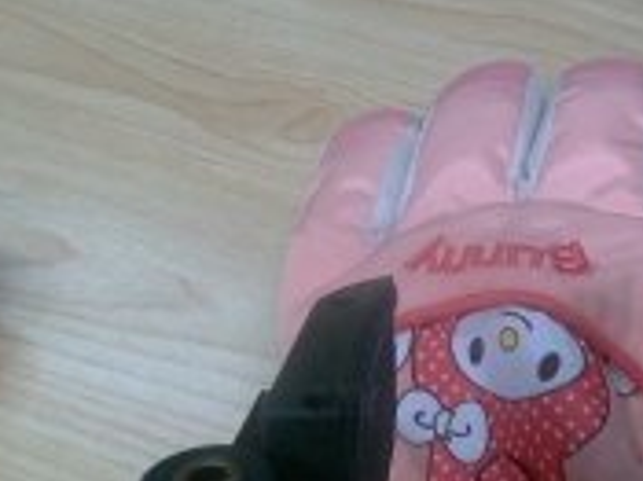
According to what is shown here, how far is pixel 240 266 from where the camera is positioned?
201 mm

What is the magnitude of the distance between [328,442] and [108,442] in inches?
4.65

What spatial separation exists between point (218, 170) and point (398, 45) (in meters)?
0.07

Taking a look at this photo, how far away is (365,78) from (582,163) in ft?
0.31

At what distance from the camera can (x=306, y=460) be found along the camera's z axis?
7.3 centimetres

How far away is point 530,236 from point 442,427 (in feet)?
0.12

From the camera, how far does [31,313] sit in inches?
7.87

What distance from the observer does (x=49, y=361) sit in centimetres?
19.2

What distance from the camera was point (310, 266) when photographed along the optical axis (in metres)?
0.17

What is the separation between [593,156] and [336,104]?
9.2cm

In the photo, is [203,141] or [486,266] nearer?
[486,266]

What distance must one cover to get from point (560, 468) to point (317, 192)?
0.09 meters

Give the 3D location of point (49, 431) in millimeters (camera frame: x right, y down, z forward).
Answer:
(-58, 42, 182)

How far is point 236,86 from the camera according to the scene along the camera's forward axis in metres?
0.24

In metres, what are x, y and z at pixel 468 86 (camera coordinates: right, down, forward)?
(0.035, -0.036, 0.188)

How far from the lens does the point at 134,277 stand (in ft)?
0.67

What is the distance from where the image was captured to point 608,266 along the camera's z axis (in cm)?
13.3

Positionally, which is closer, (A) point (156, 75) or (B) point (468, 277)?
(B) point (468, 277)

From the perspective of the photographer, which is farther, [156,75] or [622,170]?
[156,75]

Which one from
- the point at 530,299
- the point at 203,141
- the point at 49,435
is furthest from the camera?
the point at 203,141

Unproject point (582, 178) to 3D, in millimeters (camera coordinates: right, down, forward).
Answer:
(50, -12, 150)

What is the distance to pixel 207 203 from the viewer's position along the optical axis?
214 millimetres

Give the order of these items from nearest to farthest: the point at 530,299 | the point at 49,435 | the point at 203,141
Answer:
the point at 530,299 < the point at 49,435 < the point at 203,141
